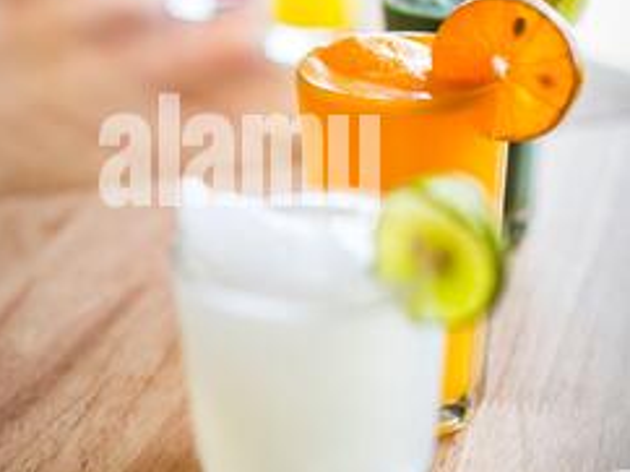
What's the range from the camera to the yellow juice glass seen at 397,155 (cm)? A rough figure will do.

Its depth is about 74 cm.

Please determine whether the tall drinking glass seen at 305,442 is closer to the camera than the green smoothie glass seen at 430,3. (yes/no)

yes

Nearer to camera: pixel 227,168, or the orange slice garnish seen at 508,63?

The nearer one is the orange slice garnish seen at 508,63.

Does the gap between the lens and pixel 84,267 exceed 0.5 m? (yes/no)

yes

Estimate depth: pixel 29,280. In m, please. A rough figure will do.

Pixel 29,280 sits about 0.88 m away.

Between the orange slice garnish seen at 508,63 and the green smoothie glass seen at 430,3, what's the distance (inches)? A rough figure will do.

Roughly 6 in in a straight line.

